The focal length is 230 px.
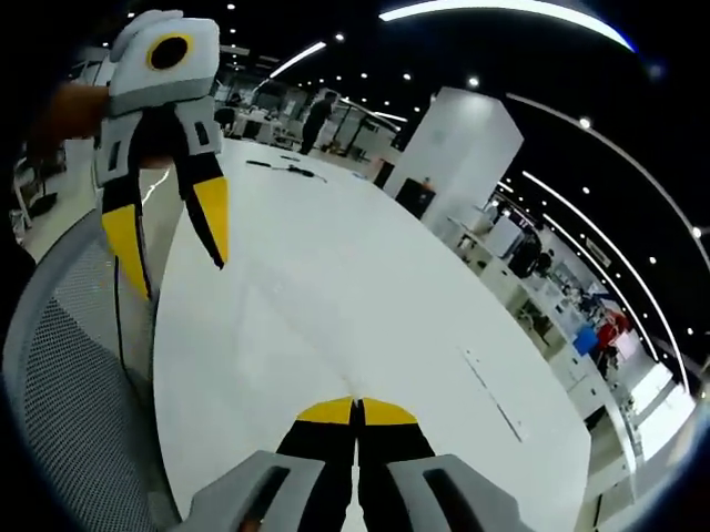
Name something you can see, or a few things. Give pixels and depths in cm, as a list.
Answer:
- bag [291, 324]: 34.5 cm
- thin strip [493, 394]: 42.6 cm

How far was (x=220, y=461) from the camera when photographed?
0.153m

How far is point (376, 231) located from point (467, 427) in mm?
700

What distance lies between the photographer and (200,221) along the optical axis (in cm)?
10.2

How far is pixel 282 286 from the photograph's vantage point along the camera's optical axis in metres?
0.398

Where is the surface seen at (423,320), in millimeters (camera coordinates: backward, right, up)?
(-528, 157, -89)

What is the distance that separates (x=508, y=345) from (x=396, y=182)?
2.609m

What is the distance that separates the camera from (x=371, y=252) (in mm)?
680

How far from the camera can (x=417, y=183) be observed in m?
2.455

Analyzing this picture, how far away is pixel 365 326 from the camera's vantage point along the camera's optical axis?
0.421m

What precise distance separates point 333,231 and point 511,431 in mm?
708

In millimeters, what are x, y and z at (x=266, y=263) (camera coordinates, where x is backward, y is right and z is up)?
(-426, -170, 37)

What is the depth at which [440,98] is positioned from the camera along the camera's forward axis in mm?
2160

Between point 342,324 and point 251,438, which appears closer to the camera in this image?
point 251,438

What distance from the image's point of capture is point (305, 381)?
283mm

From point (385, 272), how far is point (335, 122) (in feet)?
19.216

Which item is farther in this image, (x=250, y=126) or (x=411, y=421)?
(x=250, y=126)

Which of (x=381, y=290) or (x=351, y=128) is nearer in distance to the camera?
(x=381, y=290)
